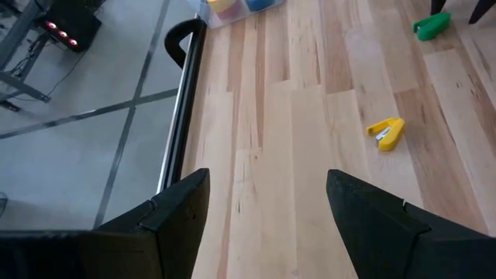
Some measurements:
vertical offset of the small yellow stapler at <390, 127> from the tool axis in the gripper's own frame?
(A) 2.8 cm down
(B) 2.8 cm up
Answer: (A)
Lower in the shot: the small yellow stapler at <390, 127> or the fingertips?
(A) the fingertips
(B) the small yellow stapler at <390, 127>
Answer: (A)
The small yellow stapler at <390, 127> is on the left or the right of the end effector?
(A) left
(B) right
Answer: (B)
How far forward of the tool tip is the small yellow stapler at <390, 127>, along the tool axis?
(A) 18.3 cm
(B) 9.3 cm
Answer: (A)
